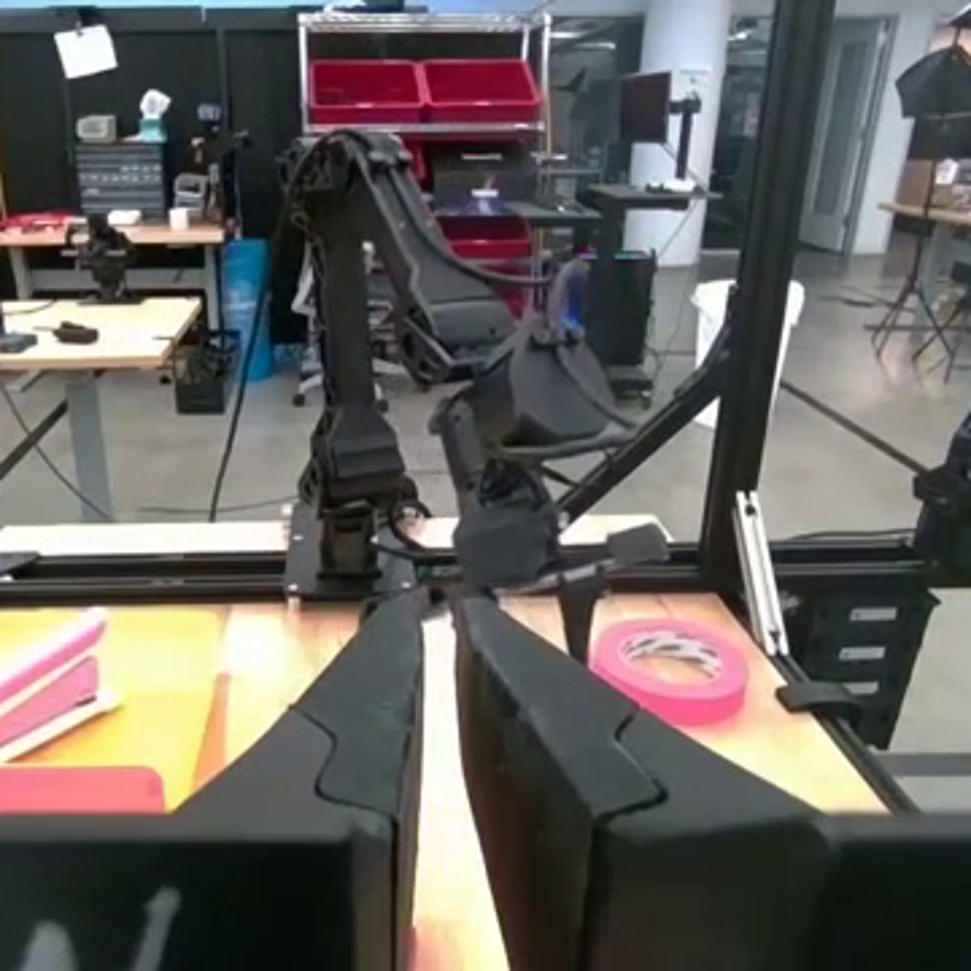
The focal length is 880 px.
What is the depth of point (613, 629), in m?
0.758
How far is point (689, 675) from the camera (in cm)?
72.1
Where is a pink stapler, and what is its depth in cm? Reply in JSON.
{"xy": [41, 697], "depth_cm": 63.8}
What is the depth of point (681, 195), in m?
3.481
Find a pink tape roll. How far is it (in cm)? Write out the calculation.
Position in the image: (699, 702)
Edges: (608, 629), (742, 704)
Apparent size = √((742 - 608)² + (704 - 629)²) = 154 px
Real size ≈ 12.2 cm
Distance = focal length · real size / apparent size = 880 · 12.2 / 154 = 69.7 cm
